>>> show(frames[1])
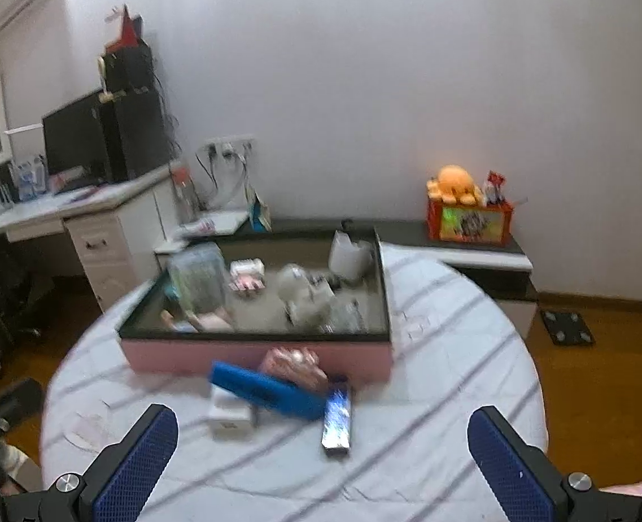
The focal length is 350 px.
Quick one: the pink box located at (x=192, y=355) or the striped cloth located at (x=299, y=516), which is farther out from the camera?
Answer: The pink box is further.
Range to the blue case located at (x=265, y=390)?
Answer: Approximately 10.7 inches.
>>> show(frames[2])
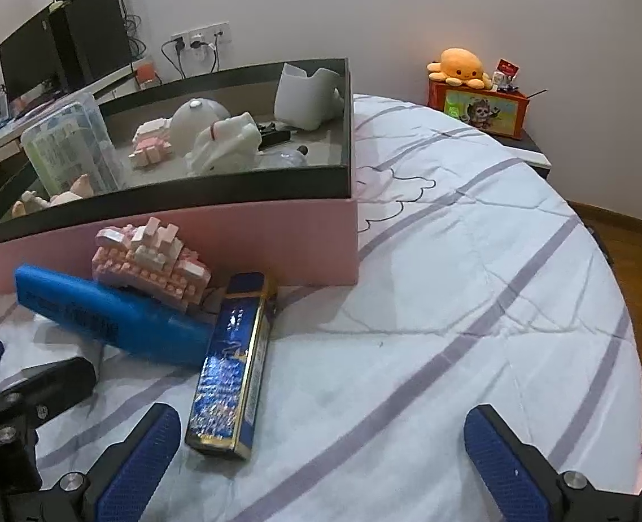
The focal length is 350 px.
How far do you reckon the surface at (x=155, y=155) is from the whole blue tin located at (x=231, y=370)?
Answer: Estimated: 9.0 inches.
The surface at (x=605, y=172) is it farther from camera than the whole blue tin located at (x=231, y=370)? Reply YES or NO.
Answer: YES.
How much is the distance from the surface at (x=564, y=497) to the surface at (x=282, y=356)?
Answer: ~4.3 inches
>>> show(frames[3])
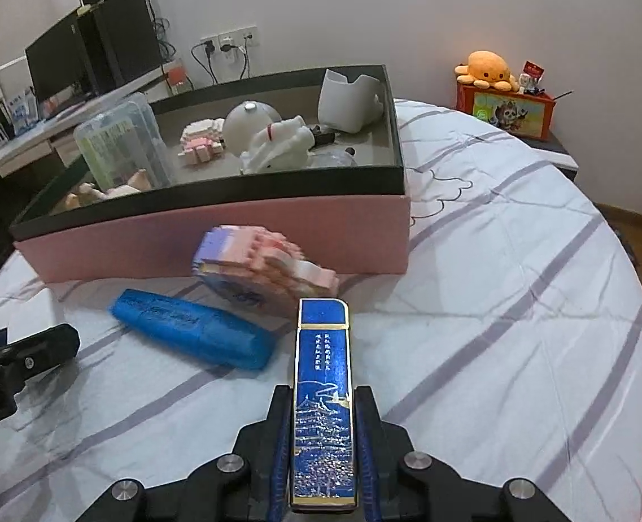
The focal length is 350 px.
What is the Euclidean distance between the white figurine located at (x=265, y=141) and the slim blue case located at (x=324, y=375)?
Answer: It comes to 6.2 inches.
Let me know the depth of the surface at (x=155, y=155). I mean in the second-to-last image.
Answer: Looks like 10.6 inches.
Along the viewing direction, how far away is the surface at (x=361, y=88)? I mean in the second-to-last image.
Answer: 47.8 inches, roughly.
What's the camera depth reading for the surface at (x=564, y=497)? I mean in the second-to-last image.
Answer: It's about 2.0 inches away.
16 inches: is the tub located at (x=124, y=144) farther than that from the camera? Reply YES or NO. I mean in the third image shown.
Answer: NO.
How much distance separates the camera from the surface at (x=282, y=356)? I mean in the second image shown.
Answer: About 5.2 inches from the camera.
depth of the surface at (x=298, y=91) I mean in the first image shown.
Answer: Its depth is about 52.5 inches.
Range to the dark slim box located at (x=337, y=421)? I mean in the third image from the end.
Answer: Somewhere near 10.3 inches.
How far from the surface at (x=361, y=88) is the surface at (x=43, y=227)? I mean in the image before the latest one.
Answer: Somewhere around 50.5 inches.
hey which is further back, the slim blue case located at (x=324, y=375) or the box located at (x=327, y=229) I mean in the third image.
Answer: The farther one is the box.
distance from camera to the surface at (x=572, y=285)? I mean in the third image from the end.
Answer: Estimated at 58.5 inches.
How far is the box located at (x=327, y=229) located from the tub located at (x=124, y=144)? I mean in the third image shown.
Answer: 7.2 inches
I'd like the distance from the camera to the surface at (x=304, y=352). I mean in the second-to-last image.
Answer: Somewhere near 5.3 inches.
